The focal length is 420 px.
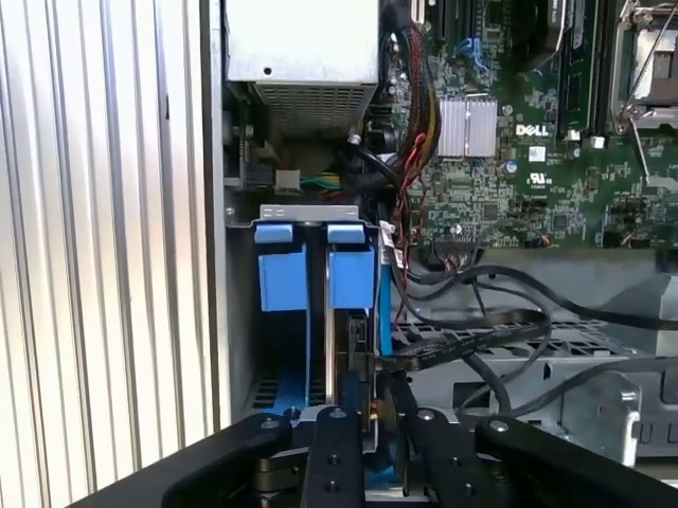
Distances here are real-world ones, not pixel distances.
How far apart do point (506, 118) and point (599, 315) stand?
16.4 cm

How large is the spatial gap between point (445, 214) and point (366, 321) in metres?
0.16

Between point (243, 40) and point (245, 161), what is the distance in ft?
0.17

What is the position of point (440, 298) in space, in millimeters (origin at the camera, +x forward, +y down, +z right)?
(350, 33, 85)

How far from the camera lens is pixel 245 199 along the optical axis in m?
0.20

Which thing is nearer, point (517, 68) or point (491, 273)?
point (517, 68)

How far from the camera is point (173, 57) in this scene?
1.041 feet

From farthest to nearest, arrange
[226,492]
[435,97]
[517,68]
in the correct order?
[517,68] → [435,97] → [226,492]

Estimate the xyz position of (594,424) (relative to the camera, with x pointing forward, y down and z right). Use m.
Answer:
(0.235, 0.094, 0.145)

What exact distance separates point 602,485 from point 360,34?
16.9 cm

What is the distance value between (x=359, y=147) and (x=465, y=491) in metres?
0.21

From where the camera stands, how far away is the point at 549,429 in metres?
0.27

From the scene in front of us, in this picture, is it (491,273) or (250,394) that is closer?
(250,394)

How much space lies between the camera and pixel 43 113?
31.4 cm

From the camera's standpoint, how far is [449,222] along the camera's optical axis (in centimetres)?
33.0

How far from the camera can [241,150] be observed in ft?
0.65

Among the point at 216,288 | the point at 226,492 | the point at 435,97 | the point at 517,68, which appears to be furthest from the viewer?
the point at 517,68

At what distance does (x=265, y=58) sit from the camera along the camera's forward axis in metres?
0.17

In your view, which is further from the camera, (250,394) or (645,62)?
(645,62)

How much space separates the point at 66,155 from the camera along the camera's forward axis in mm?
318

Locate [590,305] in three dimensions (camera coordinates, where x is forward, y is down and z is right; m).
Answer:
(0.358, 0.039, 0.217)

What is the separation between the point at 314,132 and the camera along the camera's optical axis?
285 mm

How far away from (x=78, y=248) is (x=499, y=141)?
0.34 m
